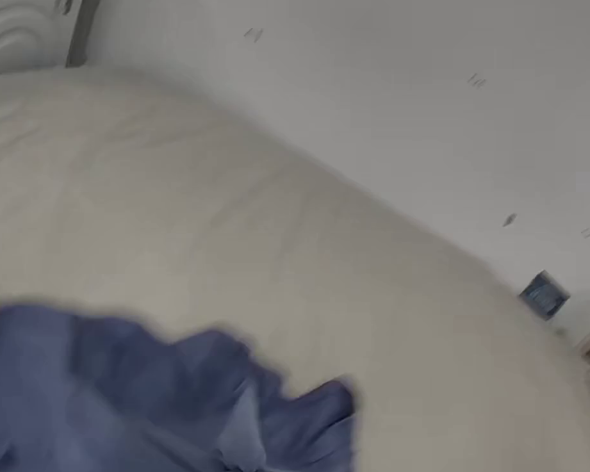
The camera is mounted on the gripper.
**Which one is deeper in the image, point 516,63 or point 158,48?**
It would be point 158,48.

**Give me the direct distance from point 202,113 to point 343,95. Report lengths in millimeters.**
Estimated: 416mm.

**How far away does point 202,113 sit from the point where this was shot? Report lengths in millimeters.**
Estimated at 975mm.

